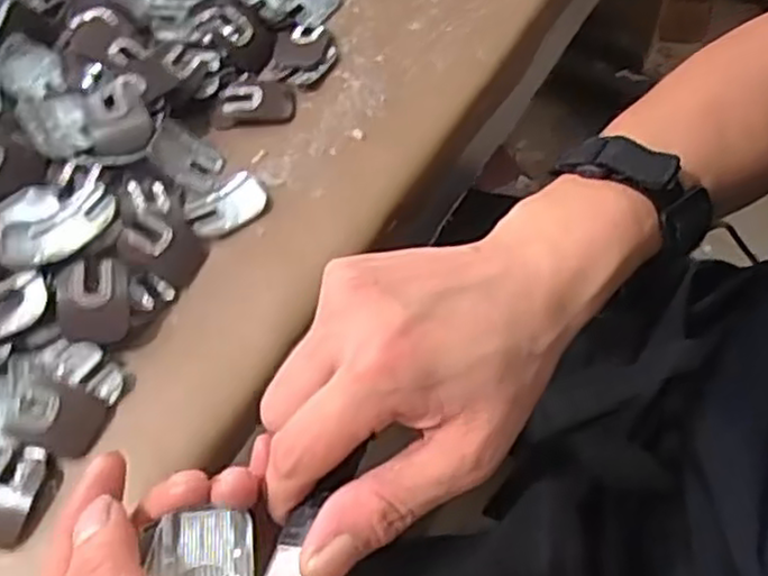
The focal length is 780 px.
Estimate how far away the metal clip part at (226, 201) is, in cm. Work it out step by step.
Edge pixels: (190, 226), (265, 188)
Physical span ~ 4.5 cm
Span in pixels = sqrt((265 - 190)**2 + (226 - 188)**2) = 84 px
Depth = focal length * physical span / span in pixels = 780 * 4.5 / 84 = 41.8 cm
